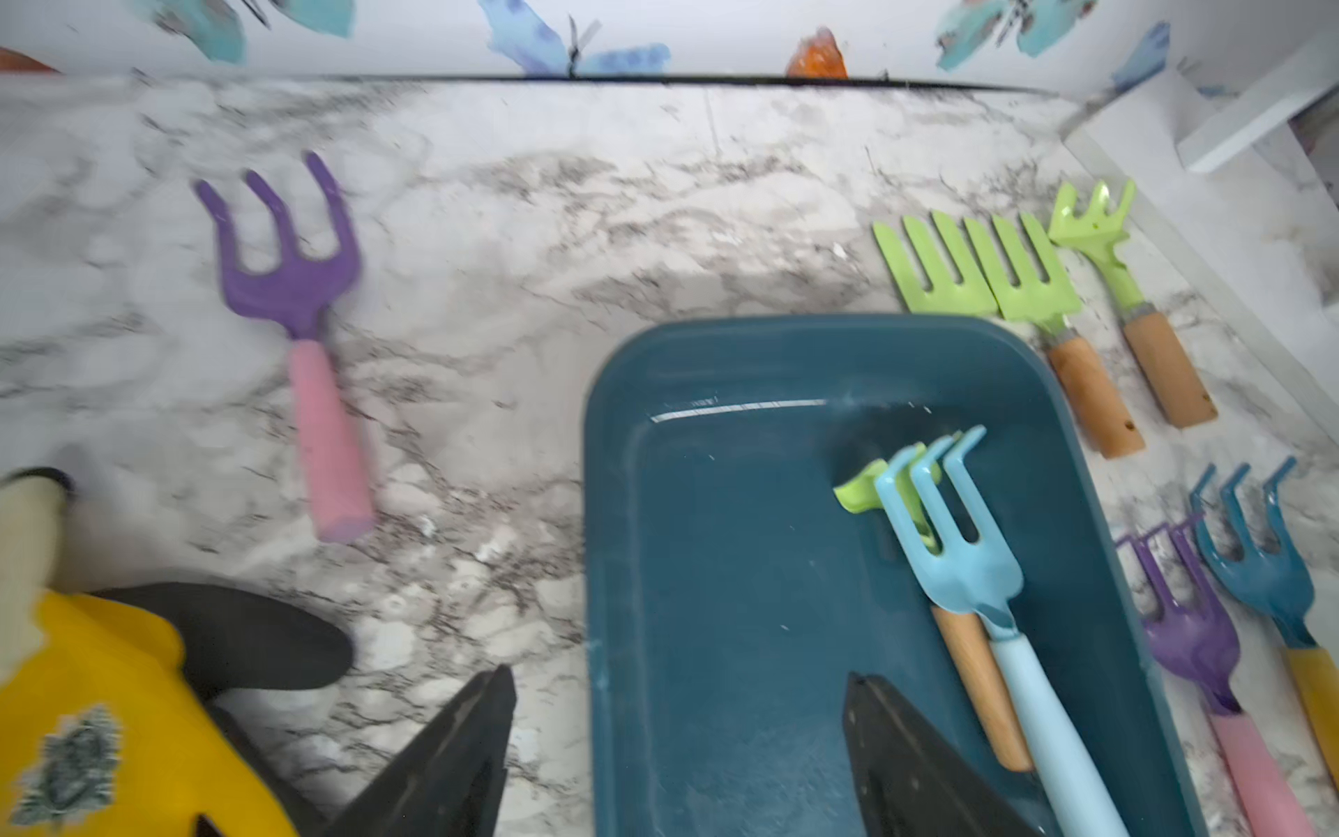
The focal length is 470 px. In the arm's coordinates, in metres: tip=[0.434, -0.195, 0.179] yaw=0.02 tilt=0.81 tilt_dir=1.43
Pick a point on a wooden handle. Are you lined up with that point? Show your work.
Wooden handle: pixel (978, 689)
Where the gripper would land if it went straight down: (625, 636)
Error right in the image ≈ 0.188 m
Error up in the image ≈ -0.026 m
Image right, in the arm's axes = (cos(yaw), sin(yaw)) = (cos(0.02), sin(0.02)) = (1.000, 0.020)
Image up, in the arm's axes = (-sin(yaw), cos(yaw)) = (-0.020, 1.000)
Move = error right × image right + error up × image up = 0.188 × (1.000, 0.020) + (-0.026) × (-0.020, 1.000) = (0.189, -0.022) m
Target = tip + move = (0.434, -0.195) + (0.189, -0.022) = (0.623, -0.217) m
Length of the move = √(0.189² + (-0.022)²) = 0.190 m
Lined up (within 0.02 m)? 0.190 ≥ 0.02, so no
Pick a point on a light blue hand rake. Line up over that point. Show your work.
Light blue hand rake: pixel (964, 573)
Where the gripper would land if it went straight down: (625, 636)
Error right in the image ≈ 0.182 m
Error up in the image ≈ 0.029 m
Image right, in the arm's axes = (cos(yaw), sin(yaw)) = (cos(0.02), sin(0.02)) = (1.000, 0.020)
Image up, in the arm's axes = (-sin(yaw), cos(yaw)) = (-0.020, 1.000)
Move = error right × image right + error up × image up = 0.182 × (1.000, 0.020) + 0.029 × (-0.020, 1.000) = (0.181, 0.033) m
Target = tip + move = (0.434, -0.195) + (0.181, 0.033) = (0.615, -0.162) m
Length of the move = √(0.181² + 0.033²) = 0.184 m
Lined up to begin with (within 0.02 m)? 0.184 ≥ 0.02, so no
